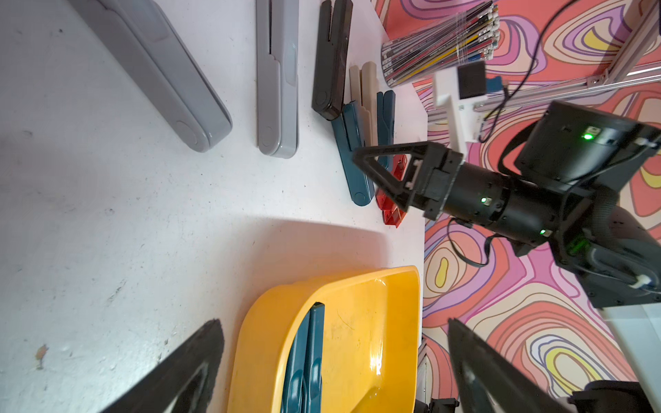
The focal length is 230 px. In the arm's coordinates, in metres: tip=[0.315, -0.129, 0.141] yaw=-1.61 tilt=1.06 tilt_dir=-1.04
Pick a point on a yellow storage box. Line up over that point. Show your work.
Yellow storage box: pixel (272, 297)
Going straight down, the gripper lands at: (184, 282)
Error right in the image ~ 0.056 m
Error up in the image ~ -0.021 m
Image right, in the arm's axes = (cos(yaw), sin(yaw)) = (cos(-1.61), sin(-1.61)) = (-0.039, -0.999)
Image up, in the arm's axes = (-sin(yaw), cos(yaw)) = (0.999, -0.039)
Move = error right * image right + error up * image up = 0.056 * (-0.039, -0.999) + (-0.021) * (0.999, -0.039) = (-0.023, -0.055) m
Target = tip + move = (0.315, -0.129) + (-0.023, -0.055) = (0.292, -0.184) m
Length of the move = sqrt((-0.023)**2 + (-0.055)**2) = 0.060 m
Lined up already (within 0.02 m)? 0.060 >= 0.02, so no
